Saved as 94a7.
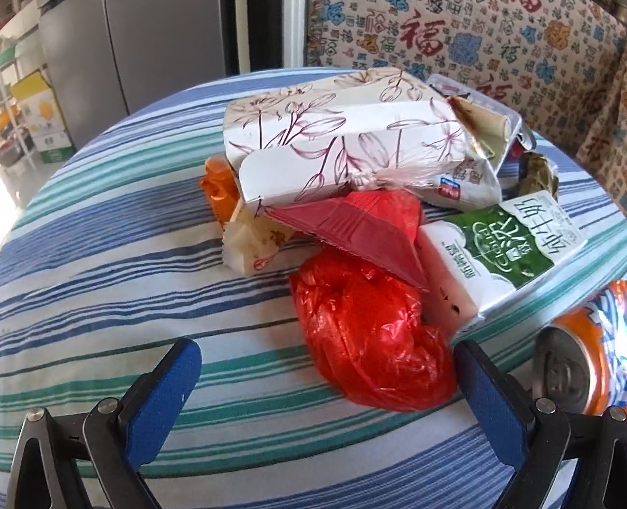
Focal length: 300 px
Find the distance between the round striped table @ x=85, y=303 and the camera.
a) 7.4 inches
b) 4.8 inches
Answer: b
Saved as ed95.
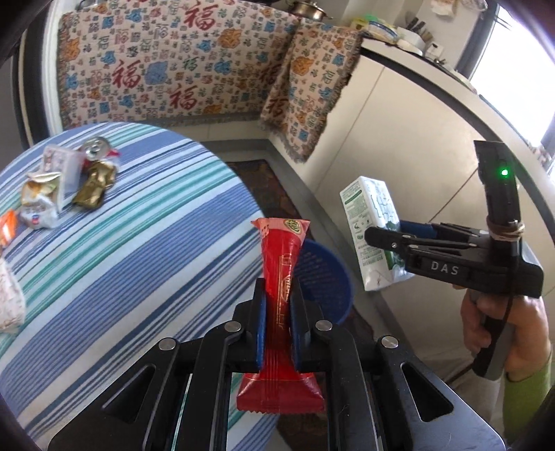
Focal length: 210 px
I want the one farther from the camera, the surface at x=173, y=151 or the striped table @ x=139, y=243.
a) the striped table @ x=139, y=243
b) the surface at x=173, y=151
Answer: b
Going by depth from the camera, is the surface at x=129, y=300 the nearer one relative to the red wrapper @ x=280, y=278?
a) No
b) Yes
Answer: a
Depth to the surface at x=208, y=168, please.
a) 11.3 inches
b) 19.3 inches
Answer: a
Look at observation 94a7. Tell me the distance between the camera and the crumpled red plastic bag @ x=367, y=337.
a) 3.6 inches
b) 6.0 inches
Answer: a
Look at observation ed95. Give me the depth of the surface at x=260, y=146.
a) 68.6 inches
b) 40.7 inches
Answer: b
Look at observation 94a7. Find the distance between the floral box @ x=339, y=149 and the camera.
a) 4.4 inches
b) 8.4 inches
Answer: a
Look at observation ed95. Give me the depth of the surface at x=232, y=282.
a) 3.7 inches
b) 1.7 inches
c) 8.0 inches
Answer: c
